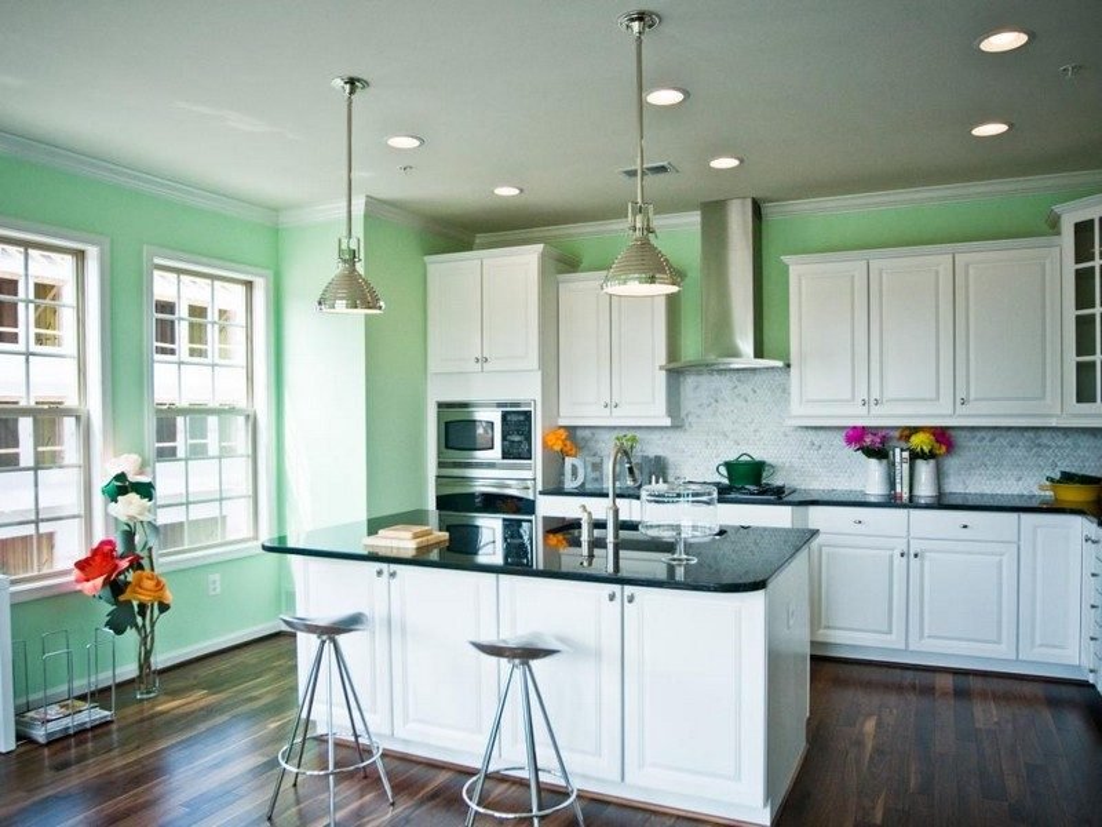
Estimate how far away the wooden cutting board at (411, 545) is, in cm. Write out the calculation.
Endpoints: (363, 547), (448, 540)
True size ≈ 31.4 cm
Size in the image = sqrt((448 - 363)^2 + (547 - 540)^2) = 85 px
Focal length ≈ 860 px
Depth = focal length * true size / size in the image = 860 * 31.4 / 85 = 317.7 cm
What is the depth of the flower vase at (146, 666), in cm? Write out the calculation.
Endpoints: (147, 635), (147, 699)
True size ≈ 31.6 cm
Size in the image = 699 - 635 = 64 px
Depth = focal length * true size / size in the image = 860 * 31.6 / 64 = 424.6 cm
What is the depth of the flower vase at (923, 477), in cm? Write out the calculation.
Endpoints: (925, 459), (925, 501)
True size ≈ 23.3 cm
Size in the image = 501 - 459 = 42 px
Depth = focal length * true size / size in the image = 860 * 23.3 / 42 = 477.1 cm
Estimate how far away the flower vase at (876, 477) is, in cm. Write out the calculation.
Endpoints: (878, 458), (878, 496)
True size ≈ 22.1 cm
Size in the image = 496 - 458 = 38 px
Depth = focal length * true size / size in the image = 860 * 22.1 / 38 = 500.2 cm
